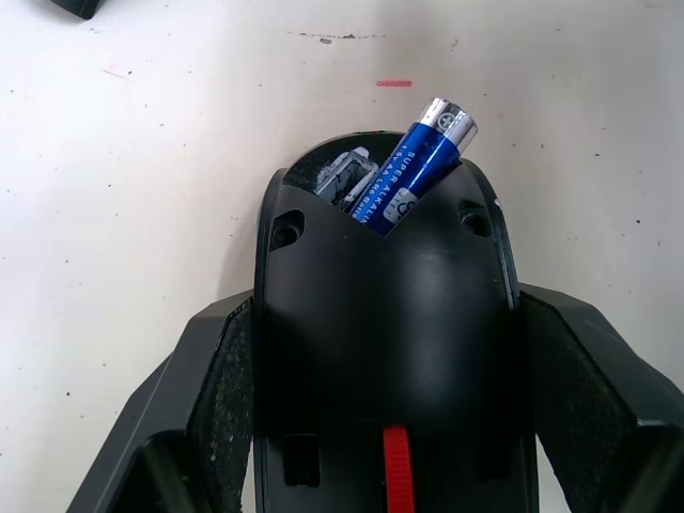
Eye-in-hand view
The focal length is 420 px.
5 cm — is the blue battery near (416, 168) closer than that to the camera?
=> no
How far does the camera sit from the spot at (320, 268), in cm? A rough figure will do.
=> 9 cm
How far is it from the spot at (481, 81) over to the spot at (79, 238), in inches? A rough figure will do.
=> 5 in
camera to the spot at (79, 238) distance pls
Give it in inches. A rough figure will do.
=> 5 in
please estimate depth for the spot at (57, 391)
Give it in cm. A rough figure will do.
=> 11 cm
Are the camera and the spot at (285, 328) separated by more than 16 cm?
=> no
